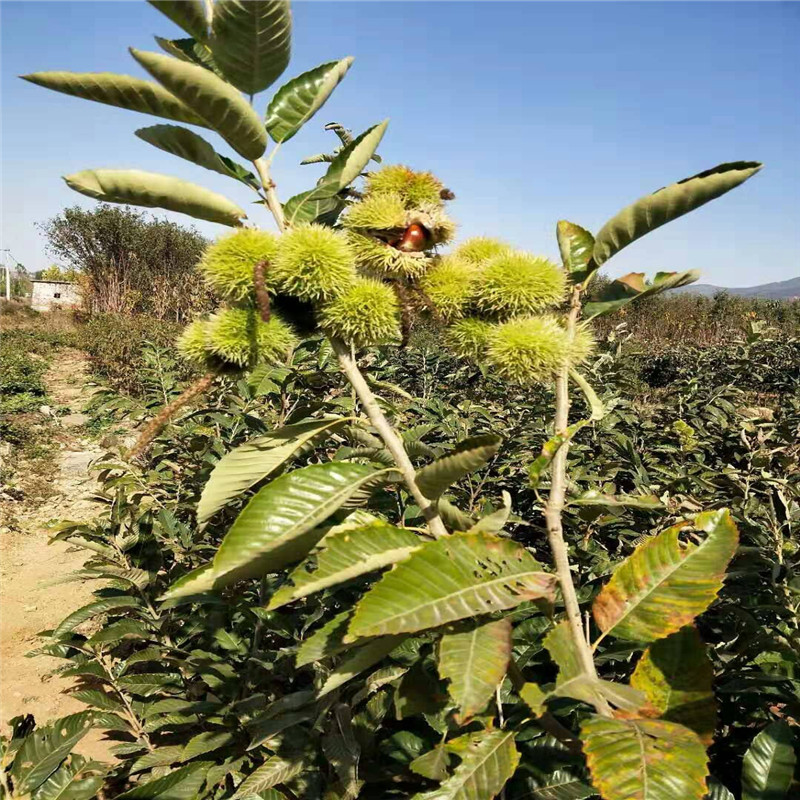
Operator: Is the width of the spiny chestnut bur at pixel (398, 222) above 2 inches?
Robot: Yes
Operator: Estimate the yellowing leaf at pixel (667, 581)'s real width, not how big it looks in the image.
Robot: About 2.5 inches
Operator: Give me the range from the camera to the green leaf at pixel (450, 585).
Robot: About 20.8 inches
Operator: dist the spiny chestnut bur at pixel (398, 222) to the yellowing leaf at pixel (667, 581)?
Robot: About 12.4 inches
